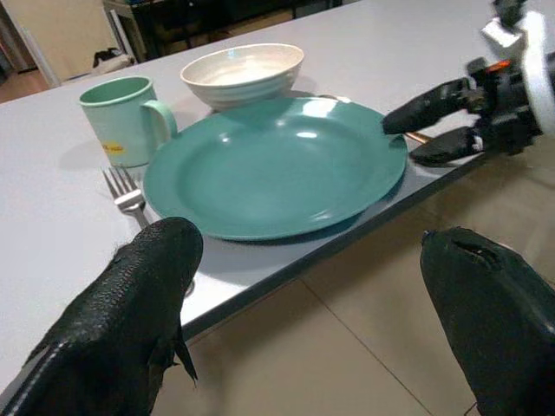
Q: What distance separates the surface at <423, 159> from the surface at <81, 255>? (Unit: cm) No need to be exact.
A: 31 cm
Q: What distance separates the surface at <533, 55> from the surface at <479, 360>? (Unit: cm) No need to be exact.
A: 22 cm
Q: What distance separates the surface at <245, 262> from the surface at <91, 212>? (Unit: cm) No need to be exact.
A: 18 cm
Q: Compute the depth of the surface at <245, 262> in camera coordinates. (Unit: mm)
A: 265 mm
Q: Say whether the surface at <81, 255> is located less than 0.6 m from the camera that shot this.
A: yep
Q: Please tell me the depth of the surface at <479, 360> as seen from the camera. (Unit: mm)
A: 73 mm
